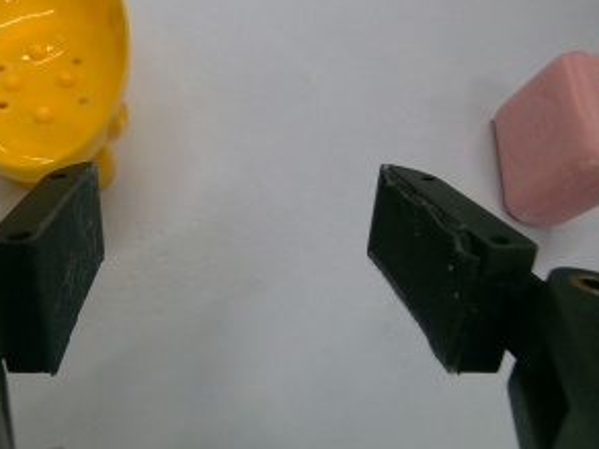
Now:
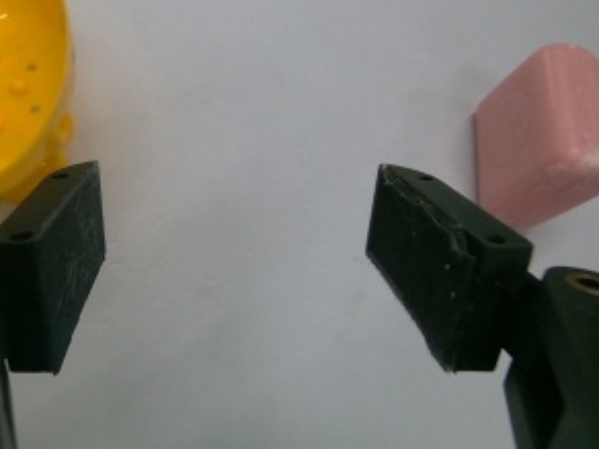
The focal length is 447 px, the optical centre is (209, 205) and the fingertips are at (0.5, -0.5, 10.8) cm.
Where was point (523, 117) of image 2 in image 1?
[547, 119]
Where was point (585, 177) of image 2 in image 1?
out of view
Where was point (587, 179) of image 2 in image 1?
out of view
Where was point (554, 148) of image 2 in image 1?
[585, 145]
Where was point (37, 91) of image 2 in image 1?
[84, 84]
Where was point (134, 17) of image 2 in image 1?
[167, 20]
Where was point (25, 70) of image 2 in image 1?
[72, 64]
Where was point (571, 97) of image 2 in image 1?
[595, 99]
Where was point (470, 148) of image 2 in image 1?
[492, 150]
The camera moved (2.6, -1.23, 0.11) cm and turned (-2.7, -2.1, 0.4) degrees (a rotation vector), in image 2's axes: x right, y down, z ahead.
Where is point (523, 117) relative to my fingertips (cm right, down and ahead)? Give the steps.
In image 1: (547, 119)
Lens distortion: small
With the camera's turn undone = (547, 119) rotated by (2.7, 2.1, -0.4) degrees = (577, 92)
Parallax in x = 577 - 523 = 54 px
Pixels from centre = 577 - 209 = 368 px
Depth = (focal length · move right - pixels from centre · move ahead) / parallax = (447 · 2.6 - 368 · 0.11) / 54 = (1162.2 - 40.48) / 54 = 1121.72 / 54 = 20.8 cm
Right of the camera ≈ 14.8 cm
Down from the camera ≈ -4.1 cm
Offset = (right, down, depth) - fingertips = (14.8, -4.1, 20.8) - (0.5, -0.5, 10.8) = (14.3, -3.6, 10.0) cm
Between the fingers? no
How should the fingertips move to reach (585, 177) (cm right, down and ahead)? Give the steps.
In image 1: out of view, so can't triangulate
Depth by eye ≈ 17.6 cm
Right of the camera ≈ 15.0 cm
Down from the camera ≈ -1.1 cm
Offset = (right, down, depth) - fingertips = (15.0, -1.1, 17.6) - (0.5, -0.5, 10.8) = (14.5, -0.6, 6.8) cm
Between the fingers? no
